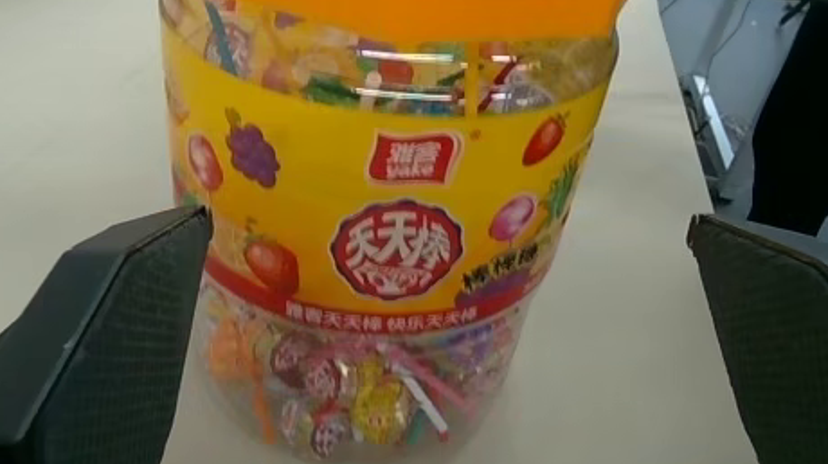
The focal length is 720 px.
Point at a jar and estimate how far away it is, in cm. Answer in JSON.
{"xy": [391, 112], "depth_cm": 14.8}
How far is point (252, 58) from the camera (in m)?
0.152
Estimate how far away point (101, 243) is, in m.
0.078
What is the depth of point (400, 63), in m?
0.146
